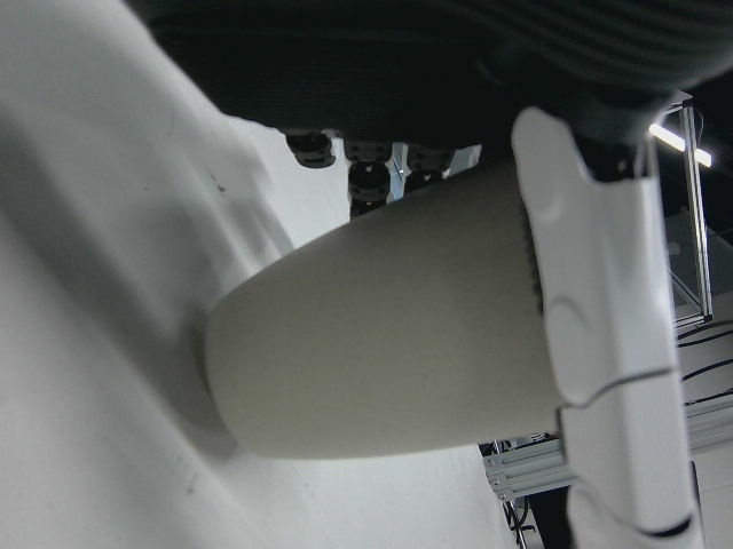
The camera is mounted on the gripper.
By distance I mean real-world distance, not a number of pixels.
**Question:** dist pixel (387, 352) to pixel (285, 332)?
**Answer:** It comes to 2.8 centimeters.

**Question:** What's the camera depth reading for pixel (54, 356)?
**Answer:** That's 11.1 centimeters.

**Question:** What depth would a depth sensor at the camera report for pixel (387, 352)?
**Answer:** Close to 11.2 centimeters.

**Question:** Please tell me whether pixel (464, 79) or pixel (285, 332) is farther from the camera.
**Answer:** It's pixel (285, 332).

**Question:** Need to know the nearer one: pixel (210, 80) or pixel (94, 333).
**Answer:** I'd say pixel (210, 80).

